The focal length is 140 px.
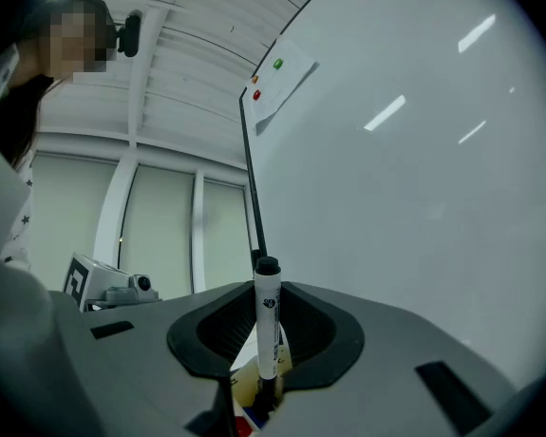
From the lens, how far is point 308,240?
0.577 ft

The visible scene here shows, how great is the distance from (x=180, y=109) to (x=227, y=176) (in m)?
1.094

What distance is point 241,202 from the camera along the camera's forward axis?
7.246ft

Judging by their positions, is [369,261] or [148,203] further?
[148,203]

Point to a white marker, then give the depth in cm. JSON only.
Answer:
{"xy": [268, 329], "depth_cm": 9.6}

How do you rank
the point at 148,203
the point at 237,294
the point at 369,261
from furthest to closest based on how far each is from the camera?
the point at 148,203
the point at 369,261
the point at 237,294

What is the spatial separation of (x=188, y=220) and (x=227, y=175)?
868mm

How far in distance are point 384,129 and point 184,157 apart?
2.170m

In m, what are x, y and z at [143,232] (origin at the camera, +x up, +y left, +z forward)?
(-0.172, 1.406, 1.243)

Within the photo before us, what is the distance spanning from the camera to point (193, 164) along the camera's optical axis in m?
1.711

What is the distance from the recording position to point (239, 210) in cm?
213.2

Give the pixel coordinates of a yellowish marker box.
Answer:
[249, 409]

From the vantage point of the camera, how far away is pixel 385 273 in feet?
0.339

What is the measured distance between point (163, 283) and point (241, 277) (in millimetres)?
910

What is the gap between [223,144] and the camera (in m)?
1.830

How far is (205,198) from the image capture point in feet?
6.081

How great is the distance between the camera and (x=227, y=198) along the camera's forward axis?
6.821ft

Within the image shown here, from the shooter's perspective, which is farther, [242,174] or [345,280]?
[242,174]

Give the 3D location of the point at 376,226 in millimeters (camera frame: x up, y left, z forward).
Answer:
(-8, -92, 113)
